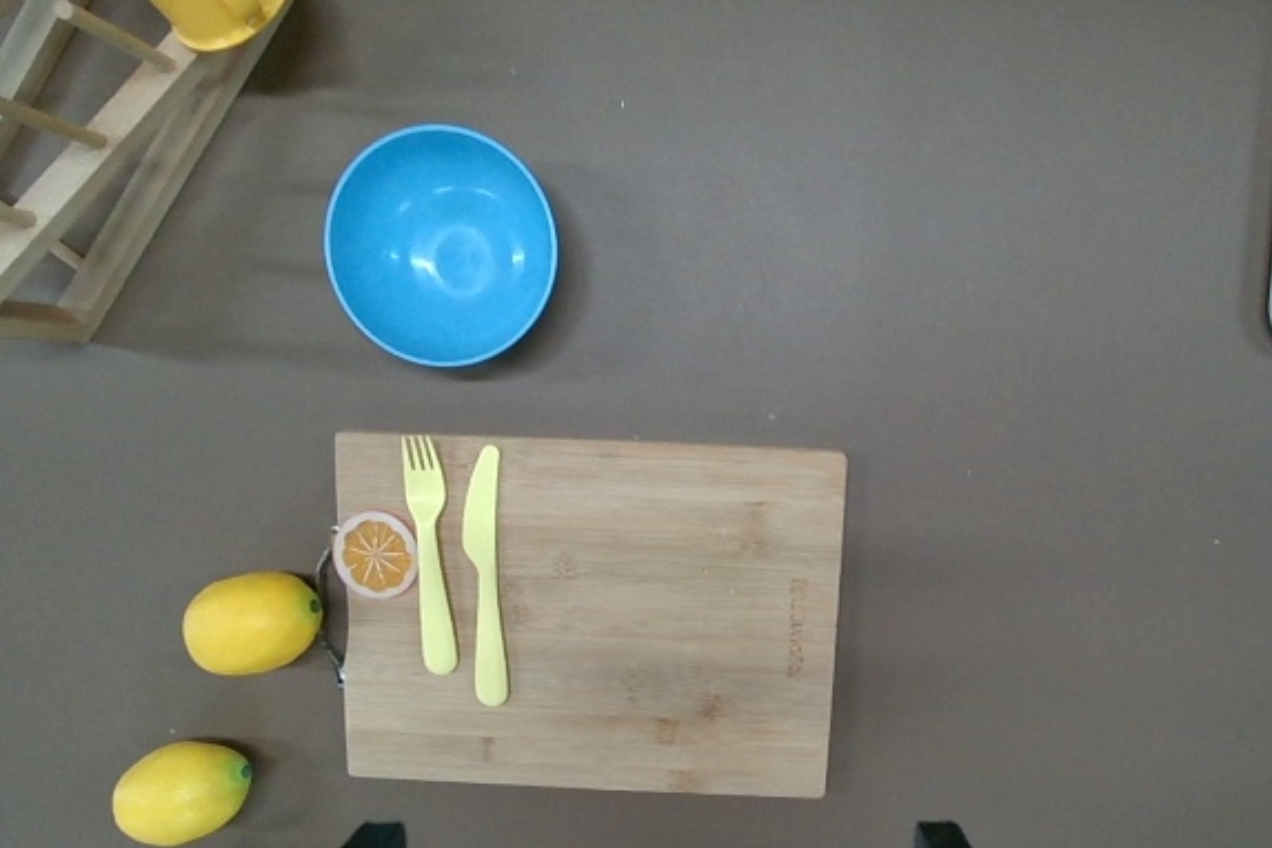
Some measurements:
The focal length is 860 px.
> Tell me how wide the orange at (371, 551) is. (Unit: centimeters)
5.3cm
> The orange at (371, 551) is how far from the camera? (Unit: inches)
22.0in
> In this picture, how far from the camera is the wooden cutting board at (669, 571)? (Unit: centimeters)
56.3cm
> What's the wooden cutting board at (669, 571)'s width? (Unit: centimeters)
32.2cm
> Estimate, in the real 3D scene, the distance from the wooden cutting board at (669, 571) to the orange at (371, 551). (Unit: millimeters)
194mm
